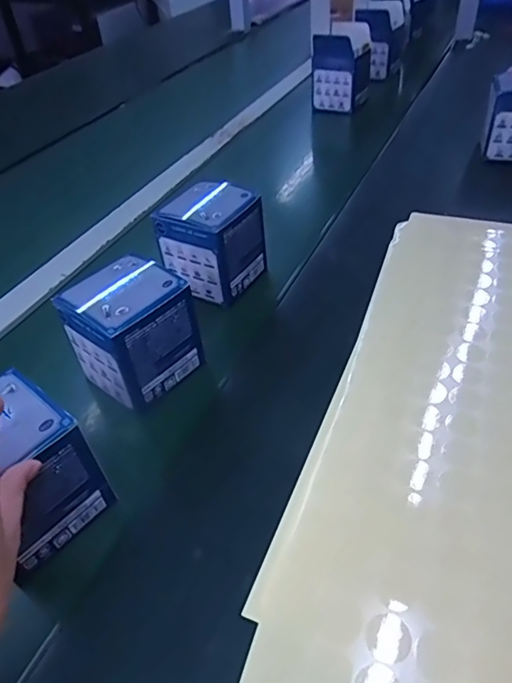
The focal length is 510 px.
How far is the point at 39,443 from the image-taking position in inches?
11.92

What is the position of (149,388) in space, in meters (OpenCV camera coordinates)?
(-0.089, 0.040, 0.426)

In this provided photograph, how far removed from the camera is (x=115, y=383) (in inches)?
16.37

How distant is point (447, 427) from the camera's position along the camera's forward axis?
378 mm

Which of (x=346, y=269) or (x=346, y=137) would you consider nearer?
(x=346, y=269)

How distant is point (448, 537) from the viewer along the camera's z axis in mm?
317

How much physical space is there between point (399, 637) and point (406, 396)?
18.2 cm

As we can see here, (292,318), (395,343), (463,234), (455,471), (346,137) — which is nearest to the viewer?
(455,471)

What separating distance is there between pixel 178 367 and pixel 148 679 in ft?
0.751

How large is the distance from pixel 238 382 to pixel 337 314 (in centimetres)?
12.0

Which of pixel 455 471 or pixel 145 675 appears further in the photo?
pixel 455 471

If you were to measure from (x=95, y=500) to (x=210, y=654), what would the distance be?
126 mm

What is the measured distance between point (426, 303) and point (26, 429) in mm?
370

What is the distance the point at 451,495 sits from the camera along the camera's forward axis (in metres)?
0.338

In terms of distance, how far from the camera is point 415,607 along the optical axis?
28.9cm

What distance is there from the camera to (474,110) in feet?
3.718

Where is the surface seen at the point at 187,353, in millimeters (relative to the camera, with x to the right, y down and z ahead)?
(-60, 11, 445)

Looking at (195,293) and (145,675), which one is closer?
(145,675)

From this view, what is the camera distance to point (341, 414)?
0.404m

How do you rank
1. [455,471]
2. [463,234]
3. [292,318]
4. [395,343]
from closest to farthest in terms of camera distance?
[455,471], [395,343], [292,318], [463,234]

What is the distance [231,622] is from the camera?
0.303 meters

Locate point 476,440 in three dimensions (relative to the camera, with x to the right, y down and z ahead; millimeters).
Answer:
(161, 73, 372)

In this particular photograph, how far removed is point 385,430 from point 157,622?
204mm
